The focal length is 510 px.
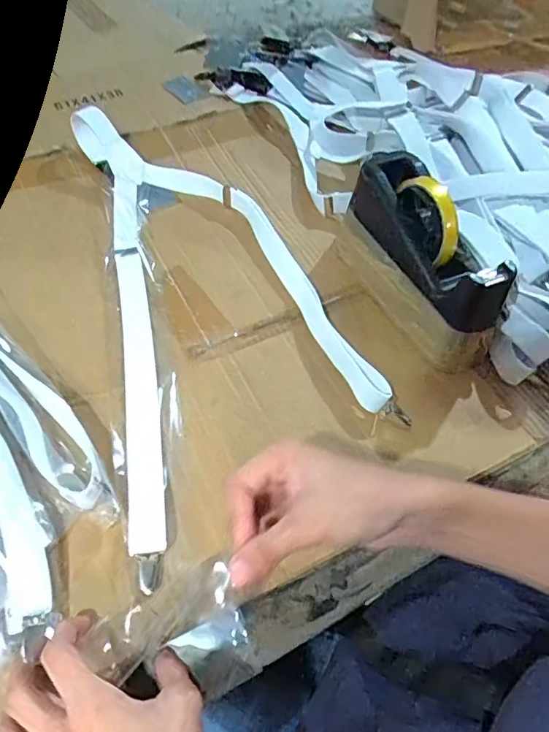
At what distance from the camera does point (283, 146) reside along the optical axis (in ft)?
2.19

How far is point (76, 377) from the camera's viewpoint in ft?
1.49

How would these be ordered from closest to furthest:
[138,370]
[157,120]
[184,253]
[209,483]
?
[209,483] → [138,370] → [184,253] → [157,120]

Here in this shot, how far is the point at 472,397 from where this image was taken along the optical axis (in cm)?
47.7

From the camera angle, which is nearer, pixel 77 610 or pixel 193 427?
pixel 77 610

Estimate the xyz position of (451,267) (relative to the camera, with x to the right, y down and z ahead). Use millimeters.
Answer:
(161, -90, 463)

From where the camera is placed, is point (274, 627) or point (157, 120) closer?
point (274, 627)

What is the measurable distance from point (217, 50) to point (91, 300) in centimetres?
48.8

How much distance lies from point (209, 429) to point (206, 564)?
0.11m

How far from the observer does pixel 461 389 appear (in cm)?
48.8

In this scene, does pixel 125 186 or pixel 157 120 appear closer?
pixel 125 186

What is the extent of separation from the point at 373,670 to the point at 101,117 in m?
0.62

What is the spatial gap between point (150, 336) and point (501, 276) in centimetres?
31.9

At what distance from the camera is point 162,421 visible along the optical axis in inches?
17.16

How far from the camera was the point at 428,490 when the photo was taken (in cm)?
30.7

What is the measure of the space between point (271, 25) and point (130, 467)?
2.462ft

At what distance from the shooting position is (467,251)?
1.533 feet

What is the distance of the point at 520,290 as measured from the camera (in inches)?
19.32

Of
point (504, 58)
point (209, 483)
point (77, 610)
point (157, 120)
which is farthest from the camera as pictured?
point (504, 58)

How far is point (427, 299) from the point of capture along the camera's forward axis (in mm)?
467

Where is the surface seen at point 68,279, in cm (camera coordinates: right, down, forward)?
(-21.5, -9.1, 53.4)

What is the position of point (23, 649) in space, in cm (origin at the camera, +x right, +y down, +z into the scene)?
(-15.5, 17.5, 31.5)

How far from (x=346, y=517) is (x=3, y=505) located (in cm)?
23.8
